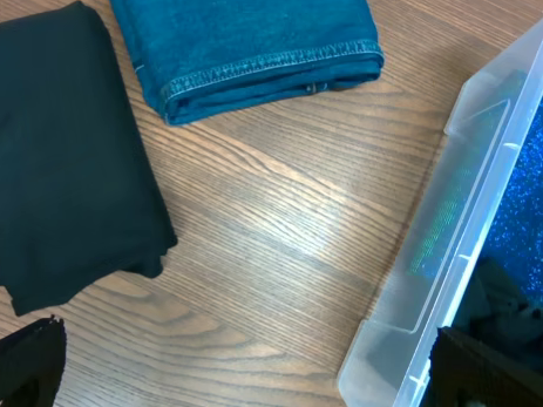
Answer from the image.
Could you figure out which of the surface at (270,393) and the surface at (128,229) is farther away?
I'd go with the surface at (270,393).

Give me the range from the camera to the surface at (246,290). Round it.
Around 35 centimeters.

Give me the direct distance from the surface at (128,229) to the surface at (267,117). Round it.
Somewhere around 17 centimeters.

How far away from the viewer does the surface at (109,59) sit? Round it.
Around 32 centimeters.

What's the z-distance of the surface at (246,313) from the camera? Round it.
I'd estimate 35 centimeters.

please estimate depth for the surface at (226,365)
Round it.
It's about 34 centimeters away.

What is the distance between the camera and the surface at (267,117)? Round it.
Around 37 centimeters.

